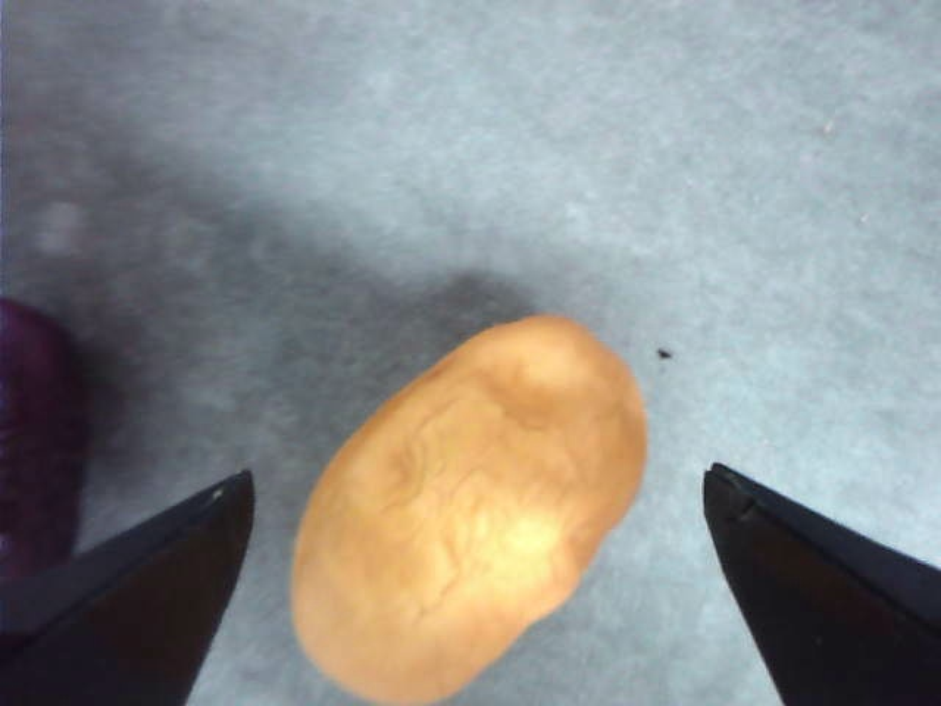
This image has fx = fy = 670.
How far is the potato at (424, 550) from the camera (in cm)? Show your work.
Actual size ≈ 9.4 cm
Edges: (314, 661), (618, 357)
Apparent size = √((618 − 314)² + (661 − 357)²) = 430 px
Distance = focal length × actual size ÷ apparent size = 670 × 9.4 ÷ 430 = 14.6 cm
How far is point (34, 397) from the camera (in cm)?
16.4
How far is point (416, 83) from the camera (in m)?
0.182
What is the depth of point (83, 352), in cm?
19.3
